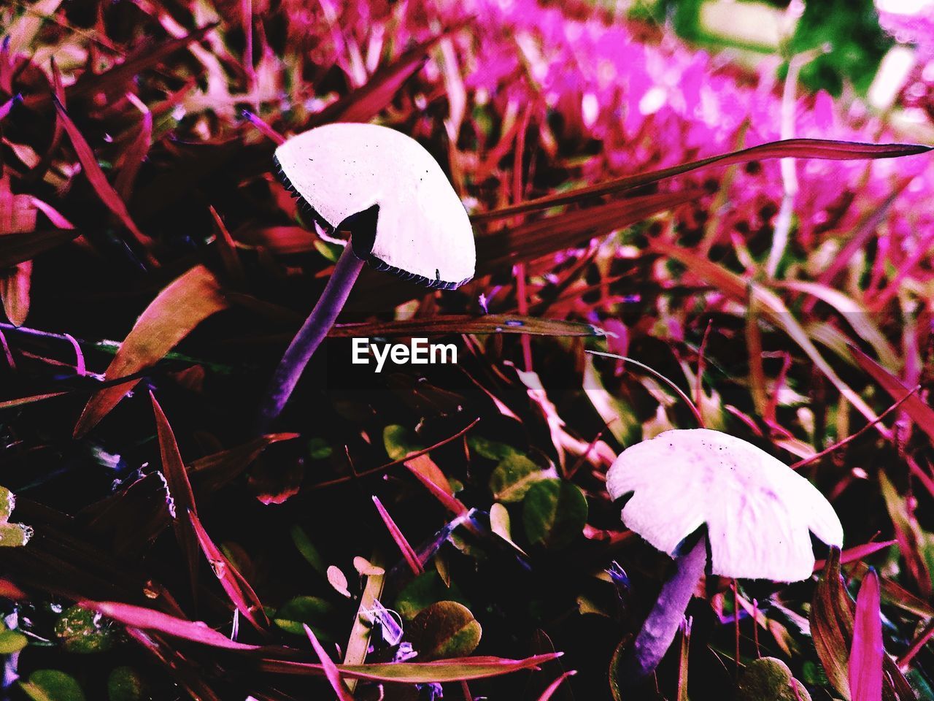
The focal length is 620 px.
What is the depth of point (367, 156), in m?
0.074
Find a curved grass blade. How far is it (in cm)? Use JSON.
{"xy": [417, 669], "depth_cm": 6.7}
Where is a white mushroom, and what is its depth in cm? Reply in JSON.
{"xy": [374, 222], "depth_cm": 7.0}
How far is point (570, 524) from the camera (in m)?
0.084
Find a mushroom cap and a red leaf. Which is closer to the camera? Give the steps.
Mushroom cap: pixel (724, 503), depth ≈ 6.6 cm
Red leaf: pixel (570, 229), depth ≈ 10.1 cm
Compare the depths: 6.6 < 10.1
Answer: mushroom cap
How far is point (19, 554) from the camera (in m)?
0.067
